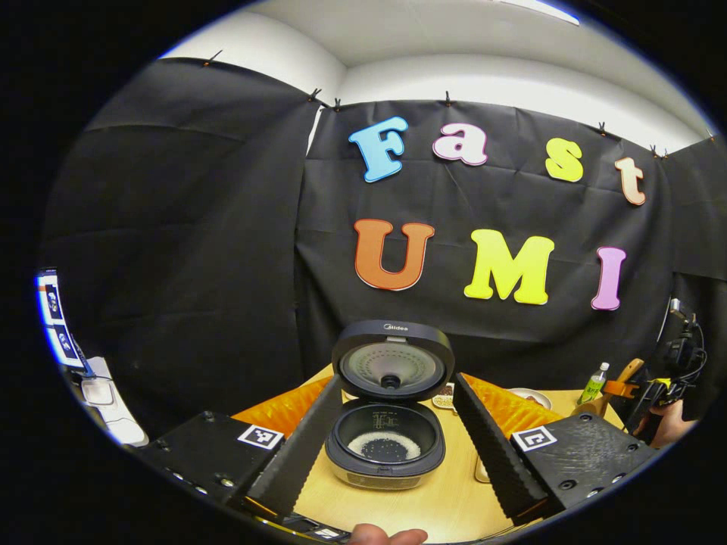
Pixel [556, 284] and the rice cooker @ [385, 446]: which one is nearer to the camera?
The rice cooker @ [385, 446]
Based on this photo, what's the distance between the rice cooker @ [385, 446] and pixel [556, 284] in millimetres?
Approx. 860 mm
Could you estimate how far pixel [330, 292] is from the camera in millimetres?
Approx. 1006 mm
Calculate the distance from pixel [578, 296] to pixel [435, 298]. I need it in millimetres.
Approx. 597 mm
Checking: how far is pixel [266, 219] from pixel [330, 292] in millimetres?
Approx. 432 mm
